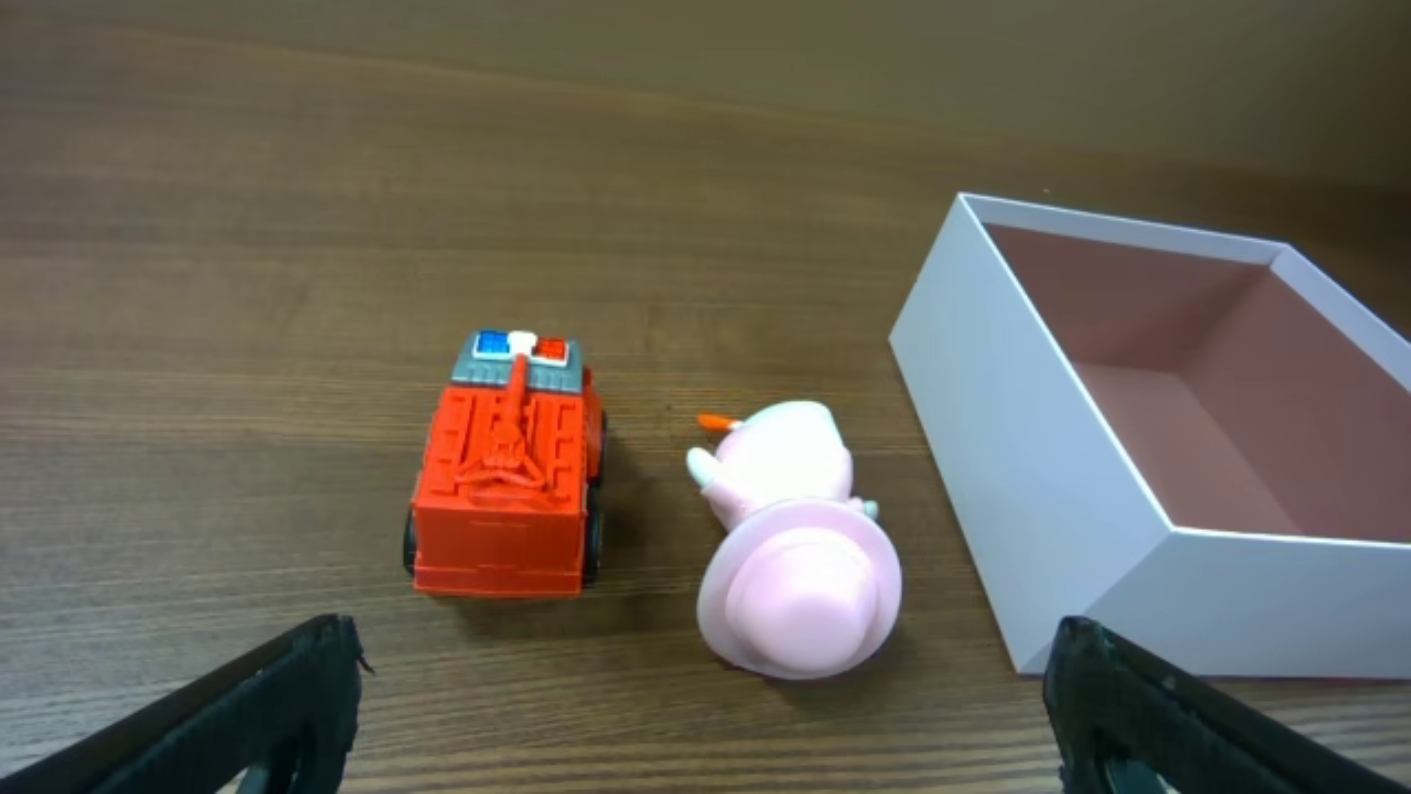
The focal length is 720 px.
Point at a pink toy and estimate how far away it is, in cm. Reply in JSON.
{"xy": [801, 587], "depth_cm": 21.4}
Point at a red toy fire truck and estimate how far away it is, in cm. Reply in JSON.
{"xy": [501, 541], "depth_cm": 20.3}
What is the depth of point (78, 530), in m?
0.235
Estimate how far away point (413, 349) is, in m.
0.324
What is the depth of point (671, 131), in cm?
53.7
